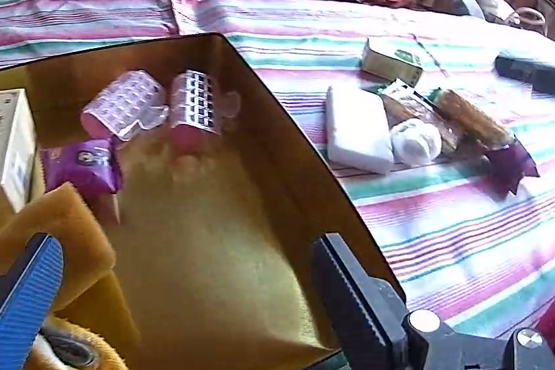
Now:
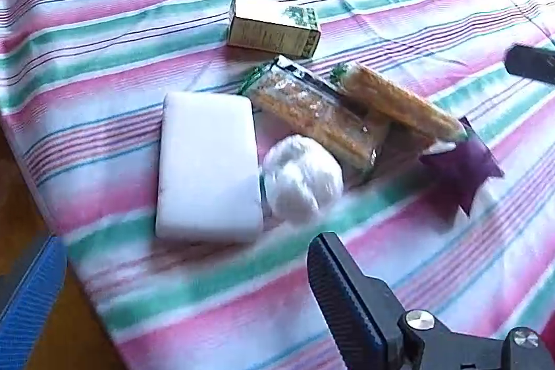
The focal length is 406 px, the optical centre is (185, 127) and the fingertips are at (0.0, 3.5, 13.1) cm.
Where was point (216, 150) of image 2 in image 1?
[363, 117]
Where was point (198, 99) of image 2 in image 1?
[351, 89]
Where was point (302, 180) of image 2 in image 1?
[419, 135]
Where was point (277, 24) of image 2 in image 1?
[397, 59]
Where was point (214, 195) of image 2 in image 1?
[365, 139]
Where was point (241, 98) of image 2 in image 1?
[376, 95]
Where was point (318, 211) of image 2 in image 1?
[428, 155]
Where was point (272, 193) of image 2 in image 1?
[400, 142]
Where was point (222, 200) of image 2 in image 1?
[370, 142]
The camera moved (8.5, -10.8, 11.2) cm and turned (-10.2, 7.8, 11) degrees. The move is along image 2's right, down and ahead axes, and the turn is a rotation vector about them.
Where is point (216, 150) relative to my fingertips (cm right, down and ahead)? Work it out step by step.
In image 1: (363, 117)
Lens distortion: significant, but it mostly cancels in the depth
Corrected for the turn = (363, 117) rotated by (10.2, -7.8, -11) degrees = (293, 18)
Shift in y = 18 − 150 = -132 px
Pixels from centre = 18 − 127 = -109 px
Depth = (focal length × move down − pixels from centre × move ahead) / shift = (406 × (-10.8) − (-109) × 11.2) / (-132) = (-4384.8 − (-1220.8)) / (-132) = -3164 / (-132) = 24.0 cm
Right of the camera = (x − centre x) × depth / focal length = (216 − 185) × 24.0 / 406 = 1.8 cm
Down from the camera = (y − centre y) × depth / focal length = (150 − 127) × 24.0 / 406 = 1.4 cm
Offset = (right, down, depth) − fingertips = (1.8, 1.4, 24.0) − (0.0, 3.5, 13.1) = (1.8, -2.1, 10.9) cm
Would closing now pinch that exact spot? no
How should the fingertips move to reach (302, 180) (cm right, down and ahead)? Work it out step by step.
In image 1: (419, 135)
Lens distortion: significant, but it mostly cancels in the depth
Corrected for the turn = (419, 135) rotated by (10.2, -7.8, -11) degrees = (345, 26)
Shift in y = 26 − 180 = -154 px
Pixels from centre = 26 − 127 = -101 px
Depth = (focal length × move down − pixels from centre × move ahead) / shift = (406 × (-10.8) − (-101) × 11.2) / (-154) = (-4384.8 − (-1131.2)) / (-154) = -3253.6 / (-154) = 21.1 cm
Right of the camera ≈ 6.3 cm
Down from the camera ≈ 2.9 cm
Offset = (right, down, depth) − fingertips = (6.3, 2.9, 21.1) − (0.0, 3.5, 13.1) = (6.3, -0.6, 8.0) cm
Would closing now pinch that exact spot? no
